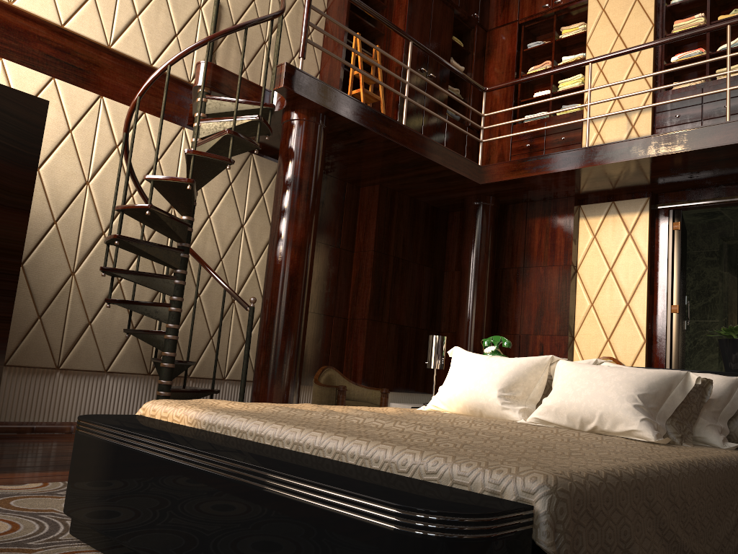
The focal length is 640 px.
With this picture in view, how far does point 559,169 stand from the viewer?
16.4 feet

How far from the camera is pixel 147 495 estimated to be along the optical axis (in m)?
1.50

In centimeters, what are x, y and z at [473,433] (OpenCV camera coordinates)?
(28, 41, 169)

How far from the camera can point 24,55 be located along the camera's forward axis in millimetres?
3911

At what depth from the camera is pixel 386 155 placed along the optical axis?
498 cm

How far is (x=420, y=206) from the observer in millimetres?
6154

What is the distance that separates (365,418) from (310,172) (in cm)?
262

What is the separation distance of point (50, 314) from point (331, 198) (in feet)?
8.34

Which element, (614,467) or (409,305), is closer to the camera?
(614,467)

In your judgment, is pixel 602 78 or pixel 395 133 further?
pixel 602 78

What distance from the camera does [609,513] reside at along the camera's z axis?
1.24 metres

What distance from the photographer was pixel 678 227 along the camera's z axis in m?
5.18

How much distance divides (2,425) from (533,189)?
427cm

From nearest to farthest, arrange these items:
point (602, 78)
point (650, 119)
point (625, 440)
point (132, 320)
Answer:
point (625, 440), point (132, 320), point (650, 119), point (602, 78)

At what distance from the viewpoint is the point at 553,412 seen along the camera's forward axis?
7.58 ft

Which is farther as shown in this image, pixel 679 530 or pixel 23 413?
pixel 23 413

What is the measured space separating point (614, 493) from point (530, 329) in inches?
177

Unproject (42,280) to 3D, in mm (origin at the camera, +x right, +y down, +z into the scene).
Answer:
(-1963, 24, 3848)

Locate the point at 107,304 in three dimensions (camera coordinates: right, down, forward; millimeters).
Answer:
(-1694, 175, 4132)

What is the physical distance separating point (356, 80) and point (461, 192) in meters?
1.37

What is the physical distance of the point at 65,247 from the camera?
3959 millimetres

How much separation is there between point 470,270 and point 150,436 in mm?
4442

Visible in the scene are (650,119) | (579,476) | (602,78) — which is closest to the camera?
(579,476)
